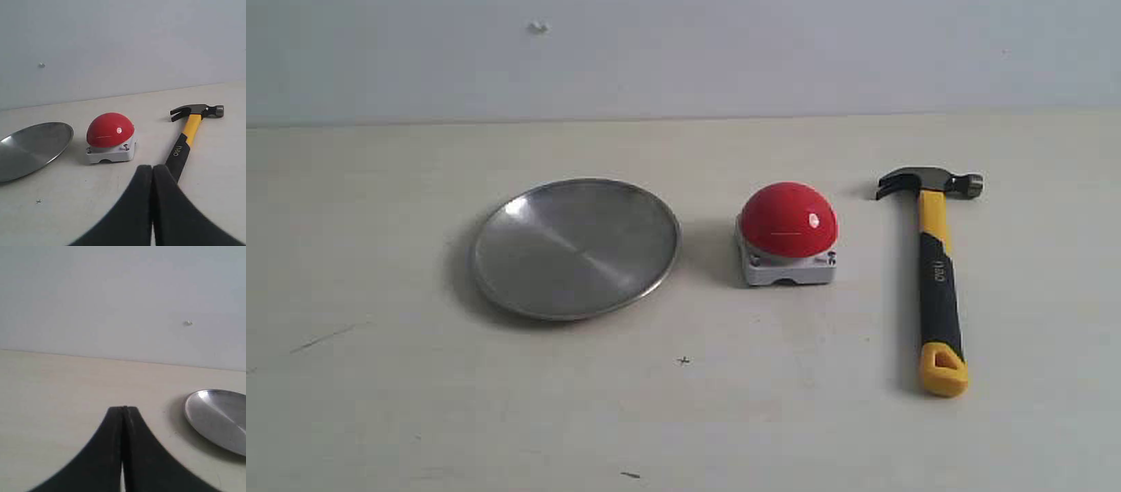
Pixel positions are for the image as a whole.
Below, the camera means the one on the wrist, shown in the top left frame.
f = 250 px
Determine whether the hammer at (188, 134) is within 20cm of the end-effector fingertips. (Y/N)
N.
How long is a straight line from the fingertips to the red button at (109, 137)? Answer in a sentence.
Distance is 33.8cm.
